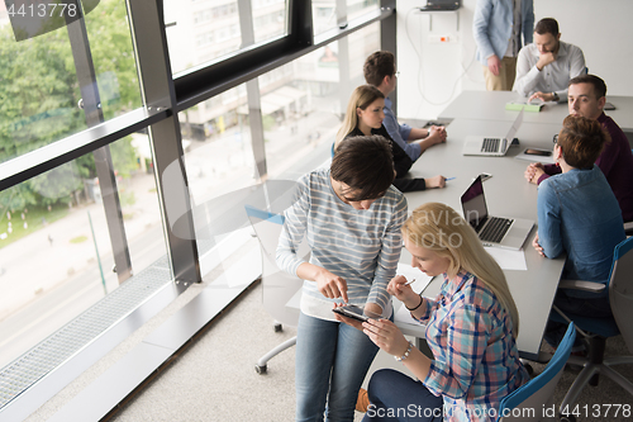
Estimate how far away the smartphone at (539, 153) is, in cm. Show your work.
Edge pixels: (524, 150), (551, 154)
True size across the line of sight ≈ 17.9 cm
Size in the image = √((551 - 524)² + (154 - 150)²) = 27 px
Focal length ≈ 530 px
Depth = focal length · true size / size in the image = 530 · 17.9 / 27 = 351.4 cm
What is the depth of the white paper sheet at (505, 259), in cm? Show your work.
Edge pixels: (484, 248), (524, 253)
True size across the line of sight ≈ 17.7 cm
Size in the image = √((524 - 484)² + (253 - 248)²) = 40 px
Depth = focal length · true size / size in the image = 530 · 17.7 / 40 = 234.5 cm
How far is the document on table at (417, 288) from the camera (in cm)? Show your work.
Edge pixels: (415, 267), (402, 322)
True size across the line of sight ≈ 23.3 cm
Size in the image = √((415 - 402)² + (322 - 267)²) = 57 px
Depth = focal length · true size / size in the image = 530 · 23.3 / 57 = 216.6 cm
